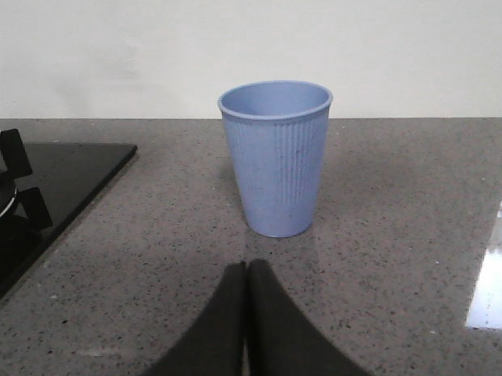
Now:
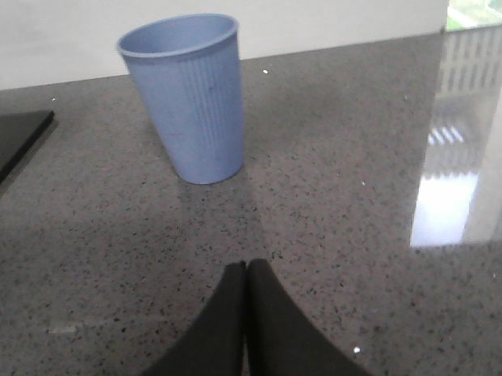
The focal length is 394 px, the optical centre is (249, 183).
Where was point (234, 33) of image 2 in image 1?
[328, 105]
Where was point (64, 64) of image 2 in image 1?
[151, 104]
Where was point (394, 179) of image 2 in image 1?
[470, 263]
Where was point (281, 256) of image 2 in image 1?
[348, 326]
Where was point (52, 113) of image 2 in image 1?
[135, 147]
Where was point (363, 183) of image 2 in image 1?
[437, 262]
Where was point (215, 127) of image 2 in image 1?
[295, 187]
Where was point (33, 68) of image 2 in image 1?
[123, 104]
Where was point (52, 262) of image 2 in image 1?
[126, 293]
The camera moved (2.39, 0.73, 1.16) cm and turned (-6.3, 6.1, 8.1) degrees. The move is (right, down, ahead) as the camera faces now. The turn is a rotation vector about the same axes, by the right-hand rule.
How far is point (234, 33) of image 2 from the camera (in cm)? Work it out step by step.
In image 1: (328, 105)
Lens distortion: small
Corrected for the turn = (328, 105) rotated by (6.3, -6.1, -8.1) degrees = (272, 53)
Disparity in x = 272 − 234 = 38 px
Pixels from centre = 272 − 249 = 23 px
Depth = (focal length × move right − pixels from centre × move ahead) ÷ disparity = (394 × 2.39 − 23 × 1.16) ÷ 38 = (941.66 − 26.68) ÷ 38 = 914.98 ÷ 38 = 24.1 cm
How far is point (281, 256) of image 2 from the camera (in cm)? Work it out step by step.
In image 1: (348, 326)
Lens distortion: small
Corrected for the turn = (348, 326) rotated by (6.3, -6.1, -8.1) degrees = (317, 265)
Disparity in x = 317 − 281 = 36 px
Pixels from centre = 317 − 249 = 68 px
Depth = (focal length × move right − pixels from centre × move ahead) ÷ disparity = (394 × 2.39 − 68 × 1.16) ÷ 36 = (941.66 − 78.88) ÷ 36 = 862.78 ÷ 36 = 24.0 cm
